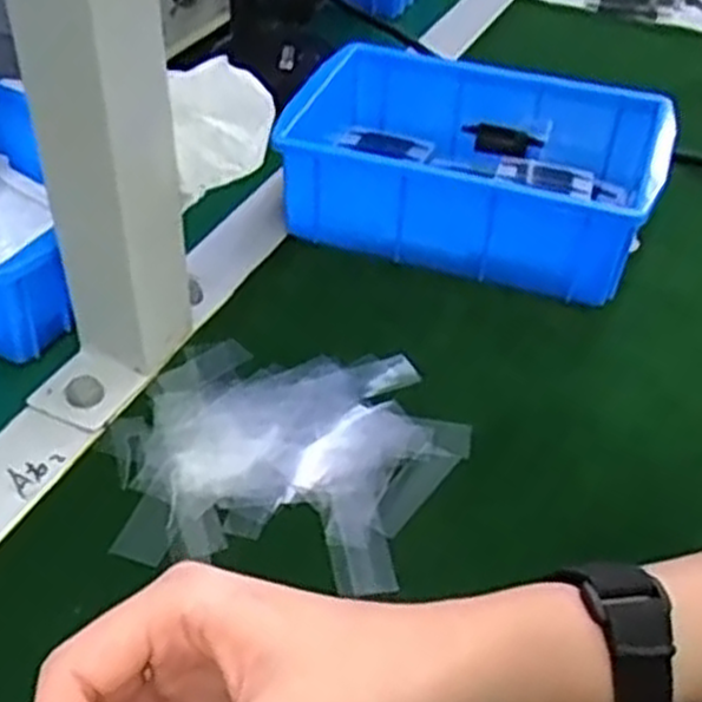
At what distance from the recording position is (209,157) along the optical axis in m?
0.41

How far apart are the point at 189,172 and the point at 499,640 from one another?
25.0 centimetres

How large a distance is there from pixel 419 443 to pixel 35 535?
17.1 cm

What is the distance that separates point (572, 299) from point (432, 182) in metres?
0.10

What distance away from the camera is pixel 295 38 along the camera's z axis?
28.10 inches

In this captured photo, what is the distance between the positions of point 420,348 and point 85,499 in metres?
0.18

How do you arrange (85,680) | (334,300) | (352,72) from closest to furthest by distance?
1. (85,680)
2. (334,300)
3. (352,72)

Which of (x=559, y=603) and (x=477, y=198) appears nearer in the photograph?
(x=559, y=603)

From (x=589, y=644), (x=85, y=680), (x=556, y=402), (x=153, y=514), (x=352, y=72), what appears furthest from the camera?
(x=352, y=72)

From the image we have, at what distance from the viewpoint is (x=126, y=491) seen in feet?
1.30

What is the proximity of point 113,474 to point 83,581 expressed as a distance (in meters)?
0.06

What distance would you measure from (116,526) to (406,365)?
0.16 m

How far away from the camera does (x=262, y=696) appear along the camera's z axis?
0.23m

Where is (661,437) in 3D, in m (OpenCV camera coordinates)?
(0.148, 0.041, 0.440)

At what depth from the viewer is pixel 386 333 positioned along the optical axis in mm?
490

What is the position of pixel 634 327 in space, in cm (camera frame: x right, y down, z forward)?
(15.2, -1.2, 49.9)

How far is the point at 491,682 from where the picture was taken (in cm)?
25.7

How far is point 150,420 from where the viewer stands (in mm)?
430

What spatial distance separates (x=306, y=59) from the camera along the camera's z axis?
0.69 meters

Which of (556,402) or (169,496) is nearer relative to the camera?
(169,496)

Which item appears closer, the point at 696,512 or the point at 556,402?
the point at 696,512

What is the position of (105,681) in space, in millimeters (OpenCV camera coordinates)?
(-65, 87, 239)

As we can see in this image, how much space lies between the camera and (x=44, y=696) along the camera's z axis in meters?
0.23
